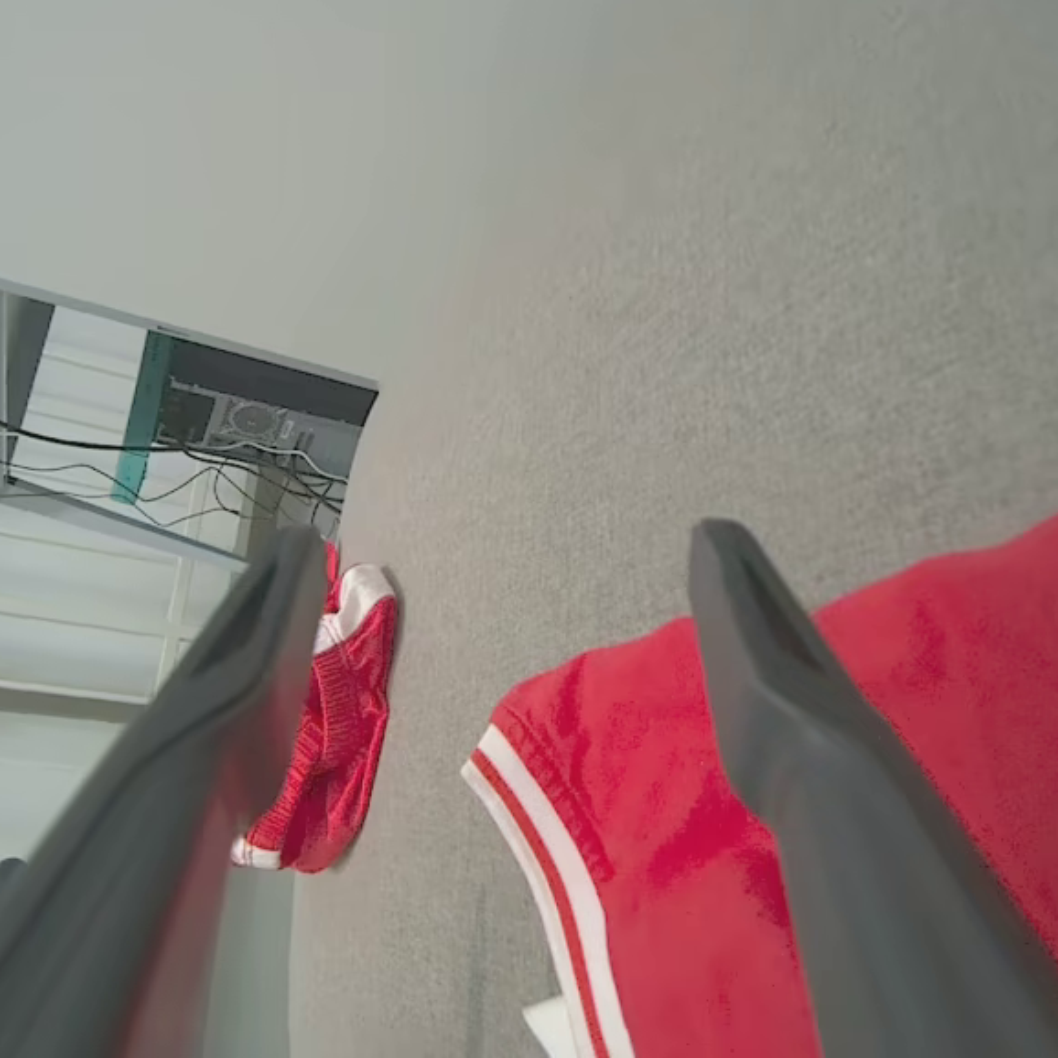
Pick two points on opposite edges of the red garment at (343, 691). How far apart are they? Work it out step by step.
Real size ~ 15.3 cm
Opposite edges: (288, 866), (382, 569)
Size in pixels = sqrt((382 - 288)**2 + (866 - 569)**2) = 312 px
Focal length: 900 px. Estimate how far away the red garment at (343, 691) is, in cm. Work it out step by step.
Distance from the camera = focal length * real size / size in pixels = 900 * 15.3 / 312 = 44.1 cm
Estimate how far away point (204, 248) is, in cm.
91.1
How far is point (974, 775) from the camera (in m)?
0.121
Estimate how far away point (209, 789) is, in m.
0.073
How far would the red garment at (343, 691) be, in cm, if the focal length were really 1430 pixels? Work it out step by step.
Distance from the camera = focal length * real size / size in pixels = 1430 * 15.3 / 312 = 70.1 cm
